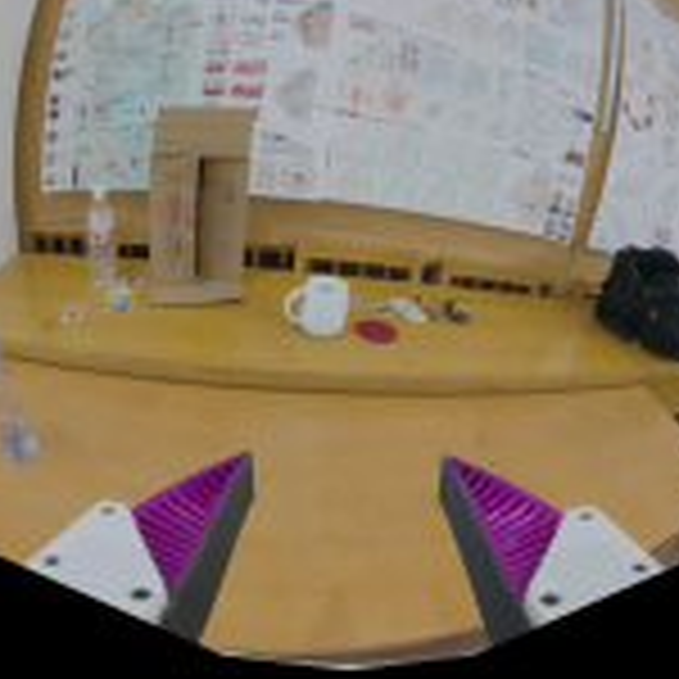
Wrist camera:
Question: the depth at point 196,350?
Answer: around 67 cm

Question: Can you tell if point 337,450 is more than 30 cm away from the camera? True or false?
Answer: true

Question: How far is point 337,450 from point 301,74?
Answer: around 85 cm

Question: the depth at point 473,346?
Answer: around 84 cm

